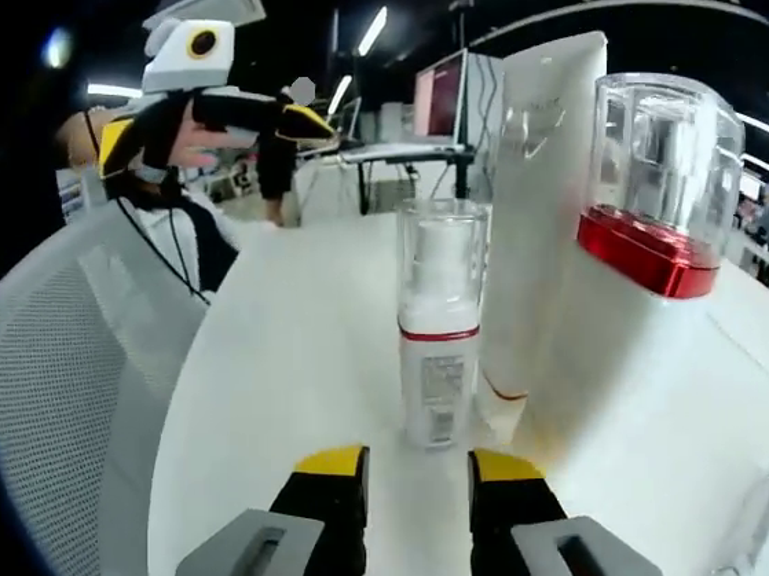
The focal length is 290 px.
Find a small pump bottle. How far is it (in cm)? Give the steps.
Position in the image: (438, 326)
Edge pixels: (398, 323), (479, 323)
Span in pixels = 479 − 398 = 81 px
Physical span ≈ 2.8 cm
Distance from the camera = focal length × physical span ÷ span in pixels = 290 × 2.8 ÷ 81 = 10.0 cm
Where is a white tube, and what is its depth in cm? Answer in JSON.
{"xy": [541, 220], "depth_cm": 9.0}
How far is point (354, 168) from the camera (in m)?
1.558
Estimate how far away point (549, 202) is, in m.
0.085
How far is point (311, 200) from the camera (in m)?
1.659
